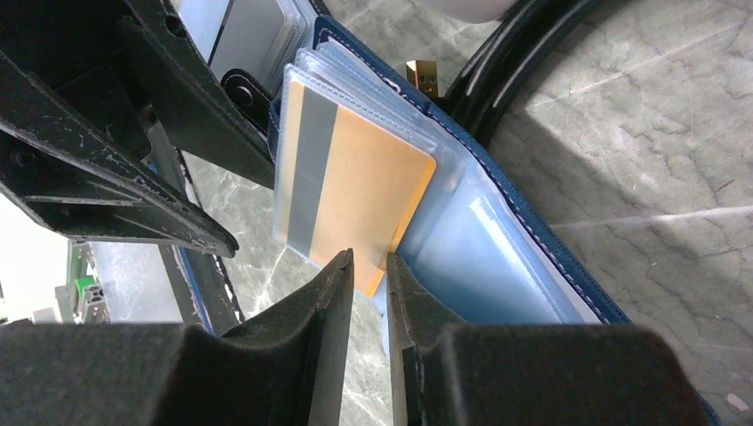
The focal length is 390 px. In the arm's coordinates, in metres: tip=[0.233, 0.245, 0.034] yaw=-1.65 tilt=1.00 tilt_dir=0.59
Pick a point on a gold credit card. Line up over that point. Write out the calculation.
Gold credit card: at (355, 191)
Spot straight below the gripper: (372, 258)
Gap right in the image ≈ 0.004 m
Gap up in the image ≈ 0.027 m
Image right, in the arm's axes = (cos(yaw), sin(yaw)) = (cos(-1.65), sin(-1.65)) = (-0.079, -0.997)
Image up, in the arm's axes = (-sin(yaw), cos(yaw)) = (0.997, -0.079)
Move = gap right × image right + gap up × image up = 0.004 × (-0.079, -0.997) + 0.027 × (0.997, -0.079) = (0.027, -0.006) m
Target = tip + move = (0.233, 0.245) + (0.027, -0.006) = (0.260, 0.239) m
Distance to move = √(0.027² + (-0.006)²) = 0.028 m
Lined up before the move (within 0.02 m)? 0.028 ≥ 0.02, so no
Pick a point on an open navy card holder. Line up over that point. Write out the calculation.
Open navy card holder: at (498, 275)
Spot straight below the gripper: (372, 258)
Gap right in the image ≈ 0.058 m
Gap up in the image ≈ 0.009 m (measured parallel to the ground, though from here the point appears below the landing spot)
Image right, in the arm's axes = (cos(yaw), sin(yaw)) = (cos(-1.65), sin(-1.65)) = (-0.079, -0.997)
Image up, in the arm's axes = (-sin(yaw), cos(yaw)) = (0.997, -0.079)
Move = gap right × image right + gap up × image up = 0.058 × (-0.079, -0.997) + 0.009 × (0.997, -0.079) = (0.004, -0.059) m
Target = tip + move = (0.233, 0.245) + (0.004, -0.059) = (0.237, 0.186) m
Distance to move = √(0.004² + (-0.059)²) = 0.059 m
Lined up before the move (within 0.02 m)? 0.059 ≥ 0.02, so no
